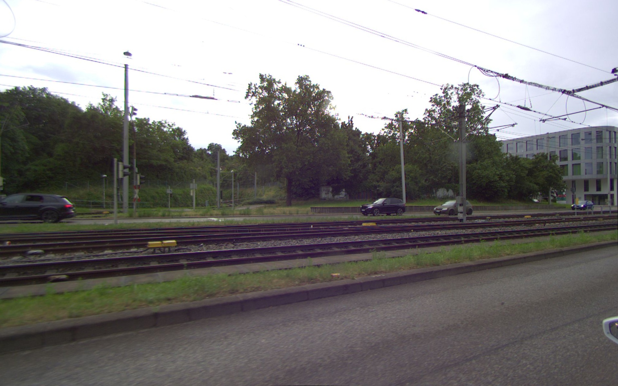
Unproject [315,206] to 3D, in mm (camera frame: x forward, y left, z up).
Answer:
(31254, -457, -1079)

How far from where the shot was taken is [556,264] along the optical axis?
7.18 metres

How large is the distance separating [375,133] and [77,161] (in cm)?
4665

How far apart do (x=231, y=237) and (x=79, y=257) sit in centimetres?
441

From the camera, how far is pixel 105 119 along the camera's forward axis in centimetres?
4589

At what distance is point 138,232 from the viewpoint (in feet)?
39.0

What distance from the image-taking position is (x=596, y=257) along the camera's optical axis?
26.4 feet

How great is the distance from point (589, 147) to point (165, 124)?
3701 inches

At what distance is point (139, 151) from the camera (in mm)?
51095

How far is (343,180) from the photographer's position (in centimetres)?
4565

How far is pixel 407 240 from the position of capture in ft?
38.8

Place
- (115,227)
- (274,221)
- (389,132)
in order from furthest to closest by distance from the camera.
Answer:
(389,132)
(274,221)
(115,227)

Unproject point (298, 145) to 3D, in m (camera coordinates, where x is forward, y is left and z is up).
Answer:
(37.07, 1.51, 5.58)

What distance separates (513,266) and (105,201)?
48288 mm

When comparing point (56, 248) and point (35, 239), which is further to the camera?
point (35, 239)

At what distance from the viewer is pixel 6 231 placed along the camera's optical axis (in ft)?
40.6

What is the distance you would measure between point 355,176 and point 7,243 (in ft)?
123

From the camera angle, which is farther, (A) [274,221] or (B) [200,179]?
(B) [200,179]

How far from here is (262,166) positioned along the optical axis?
1554 inches

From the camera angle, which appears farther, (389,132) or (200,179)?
(200,179)

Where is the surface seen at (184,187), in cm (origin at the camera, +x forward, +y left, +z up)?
(6203, 2487, 154)

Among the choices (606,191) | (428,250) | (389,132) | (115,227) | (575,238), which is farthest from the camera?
(606,191)

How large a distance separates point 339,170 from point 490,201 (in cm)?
2194
